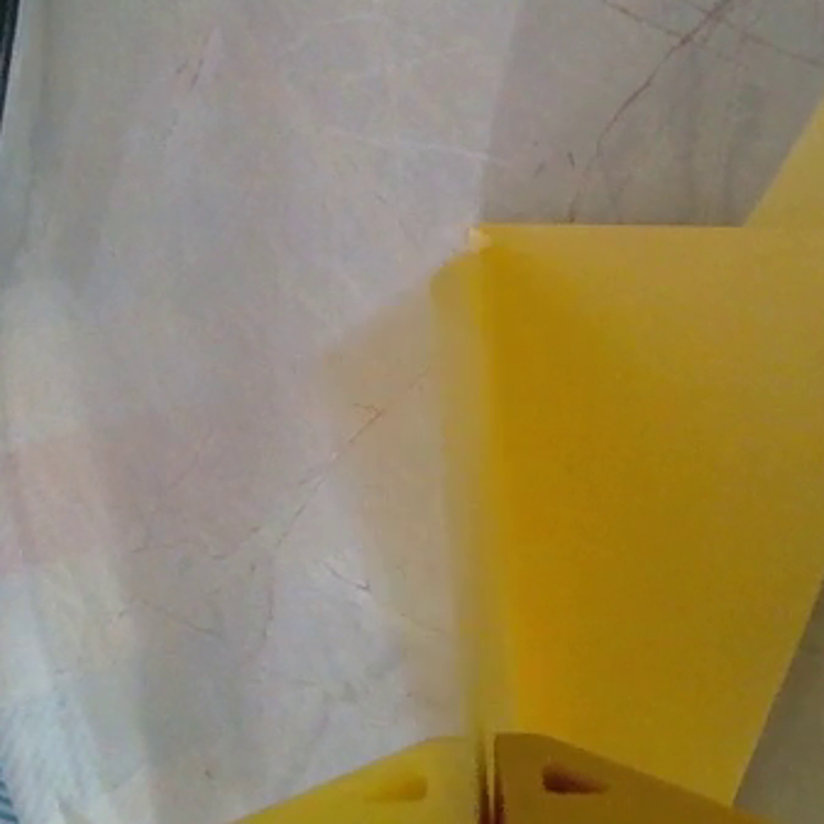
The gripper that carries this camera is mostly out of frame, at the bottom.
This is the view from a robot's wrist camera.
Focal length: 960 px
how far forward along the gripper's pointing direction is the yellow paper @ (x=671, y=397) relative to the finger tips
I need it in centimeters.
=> Estimated 2.8 cm.
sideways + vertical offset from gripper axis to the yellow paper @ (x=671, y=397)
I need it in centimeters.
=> You'd move 2.0 cm to the right and 2.9 cm up.
